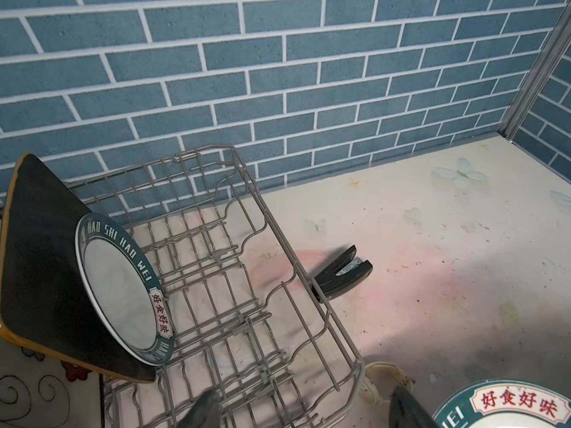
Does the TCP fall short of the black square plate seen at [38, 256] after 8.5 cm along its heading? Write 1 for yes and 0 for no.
1

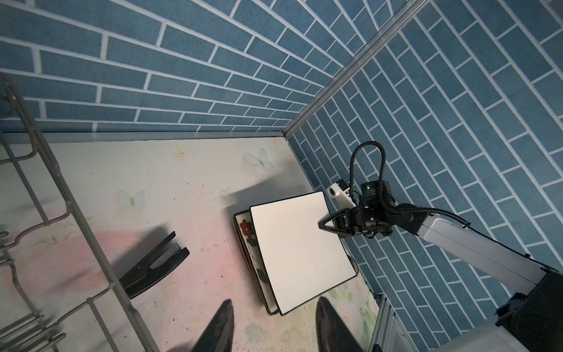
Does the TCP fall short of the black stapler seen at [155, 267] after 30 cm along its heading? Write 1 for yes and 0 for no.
0

